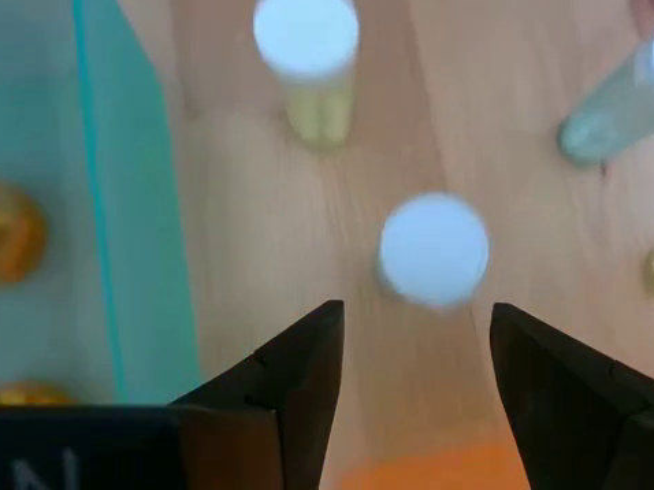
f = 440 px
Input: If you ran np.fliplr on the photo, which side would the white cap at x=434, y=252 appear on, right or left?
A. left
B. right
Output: A.
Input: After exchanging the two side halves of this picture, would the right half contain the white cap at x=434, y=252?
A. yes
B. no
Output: B.
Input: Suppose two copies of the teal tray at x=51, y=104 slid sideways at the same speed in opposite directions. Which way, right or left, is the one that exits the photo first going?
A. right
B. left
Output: B.
